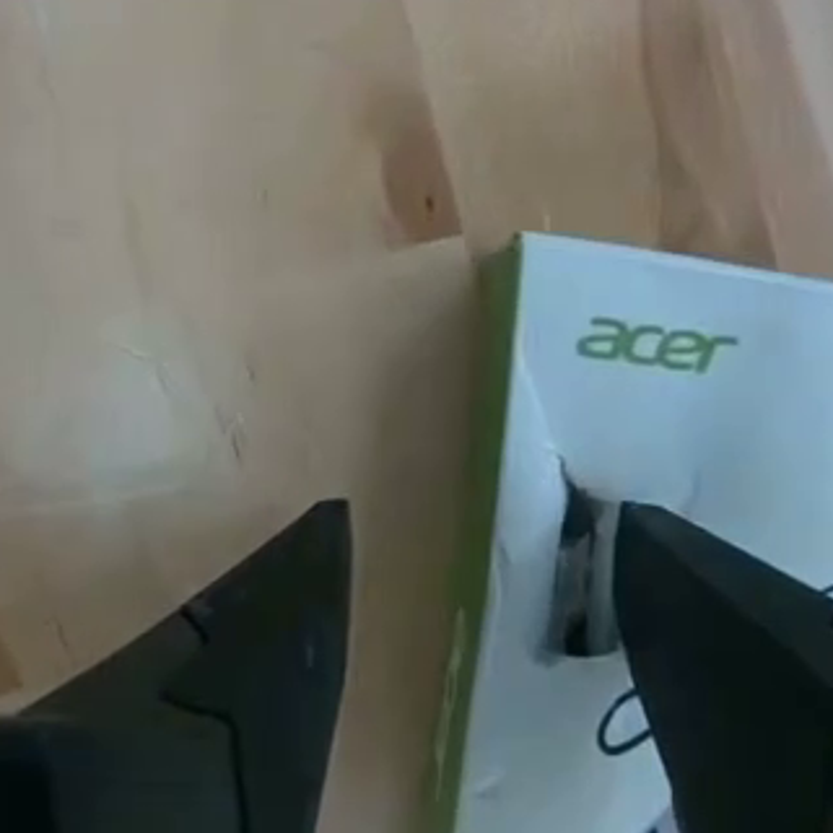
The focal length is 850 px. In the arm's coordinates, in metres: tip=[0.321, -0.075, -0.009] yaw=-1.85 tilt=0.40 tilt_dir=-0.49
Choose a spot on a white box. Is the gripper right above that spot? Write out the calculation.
White box: pixel (813, 538)
Where the gripper would land: (499, 546)
Offset right in the picture ≈ 0.040 m
Offset up in the picture ≈ 0.002 m
Picture right, in the arm's axes = (cos(yaw), sin(yaw)) = (cos(-1.85), sin(-1.85)) = (-0.276, -0.961)
Picture up, in the arm's axes = (-sin(yaw), cos(yaw)) = (0.961, -0.276)
Move = offset right · picture right + offset up · picture up = 0.040 · (-0.276, -0.961) + 0.002 · (0.961, -0.276) = (-0.009, -0.039) m
Target = tip + move = (0.321, -0.075) + (-0.009, -0.039) = (0.312, -0.114) m
Length of the move = √((-0.009)² + (-0.039)²) = 0.040 m
Lined up (within 0.02 m)? 0.040 ≥ 0.02, so no
